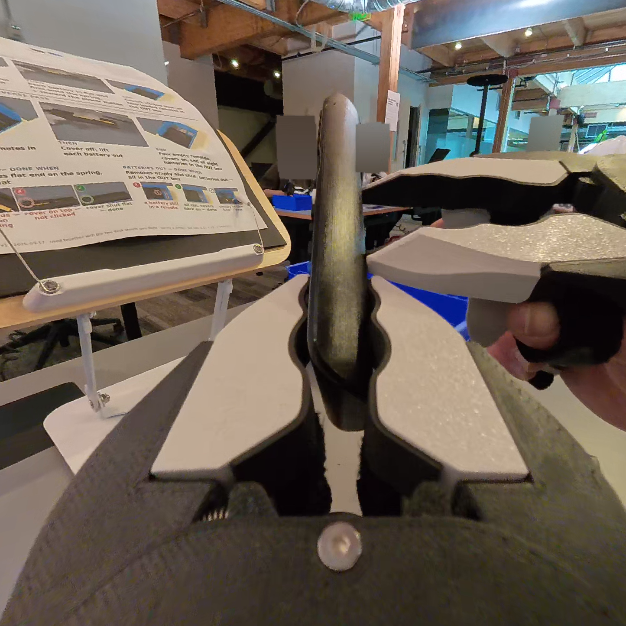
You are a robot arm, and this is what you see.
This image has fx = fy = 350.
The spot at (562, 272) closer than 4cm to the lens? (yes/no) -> No
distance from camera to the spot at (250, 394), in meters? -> 0.079m
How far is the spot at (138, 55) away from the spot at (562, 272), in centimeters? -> 523.3cm
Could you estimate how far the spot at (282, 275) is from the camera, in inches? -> 141.2in
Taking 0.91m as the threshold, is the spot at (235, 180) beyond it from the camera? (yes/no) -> No
